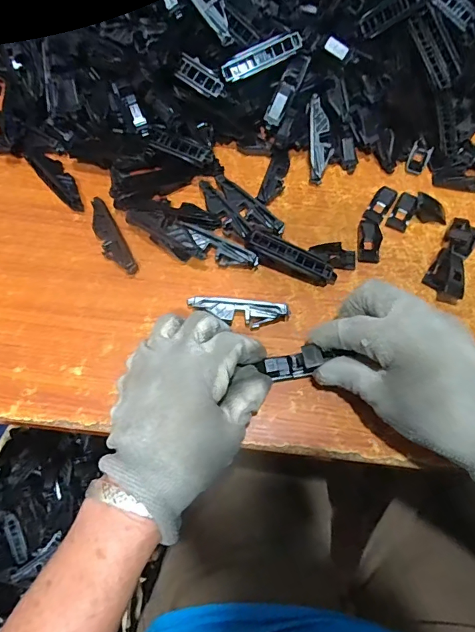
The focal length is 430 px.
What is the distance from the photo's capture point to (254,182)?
0.418 metres

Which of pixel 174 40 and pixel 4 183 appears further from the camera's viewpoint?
pixel 4 183

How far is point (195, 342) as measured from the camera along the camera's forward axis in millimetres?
293

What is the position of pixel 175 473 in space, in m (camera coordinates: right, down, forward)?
(-0.037, 0.095, 0.263)

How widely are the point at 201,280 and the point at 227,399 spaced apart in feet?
0.390

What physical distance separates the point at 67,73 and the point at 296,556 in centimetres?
48.4

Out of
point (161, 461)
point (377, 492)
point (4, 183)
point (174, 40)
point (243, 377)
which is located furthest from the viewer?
point (377, 492)

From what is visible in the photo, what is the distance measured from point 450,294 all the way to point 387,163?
0.144 m

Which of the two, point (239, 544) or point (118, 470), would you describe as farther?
point (239, 544)

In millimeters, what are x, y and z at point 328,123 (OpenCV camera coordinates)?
(84, -179, 404)

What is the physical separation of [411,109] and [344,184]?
0.309 ft

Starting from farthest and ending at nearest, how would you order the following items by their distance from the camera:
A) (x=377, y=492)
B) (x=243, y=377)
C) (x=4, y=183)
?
(x=377, y=492) > (x=4, y=183) > (x=243, y=377)

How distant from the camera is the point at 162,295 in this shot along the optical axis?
14.55 inches

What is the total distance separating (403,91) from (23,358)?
16.24 inches

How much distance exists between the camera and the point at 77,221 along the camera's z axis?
39.5 centimetres

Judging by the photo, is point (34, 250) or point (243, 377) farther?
point (34, 250)

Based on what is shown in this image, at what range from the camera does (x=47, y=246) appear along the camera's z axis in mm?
385

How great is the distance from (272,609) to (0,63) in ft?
1.894

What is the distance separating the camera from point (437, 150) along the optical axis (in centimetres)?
41.7

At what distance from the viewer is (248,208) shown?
391 millimetres

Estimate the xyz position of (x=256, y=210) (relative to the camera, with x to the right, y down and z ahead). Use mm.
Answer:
(17, -94, 388)

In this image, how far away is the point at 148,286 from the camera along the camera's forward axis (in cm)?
37.2

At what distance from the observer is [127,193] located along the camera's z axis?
38.1cm
